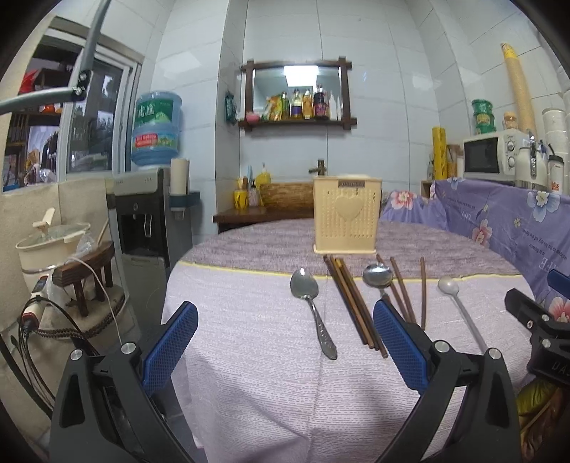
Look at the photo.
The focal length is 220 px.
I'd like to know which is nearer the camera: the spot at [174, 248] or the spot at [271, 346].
spot at [271, 346]

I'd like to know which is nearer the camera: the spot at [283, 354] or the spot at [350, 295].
spot at [283, 354]

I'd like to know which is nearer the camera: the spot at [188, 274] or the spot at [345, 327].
spot at [345, 327]

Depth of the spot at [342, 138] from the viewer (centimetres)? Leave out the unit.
131.6

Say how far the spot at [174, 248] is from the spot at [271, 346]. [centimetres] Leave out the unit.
94.9

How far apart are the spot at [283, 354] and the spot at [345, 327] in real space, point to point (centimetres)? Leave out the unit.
7.3

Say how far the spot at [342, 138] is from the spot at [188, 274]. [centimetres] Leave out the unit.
133.2

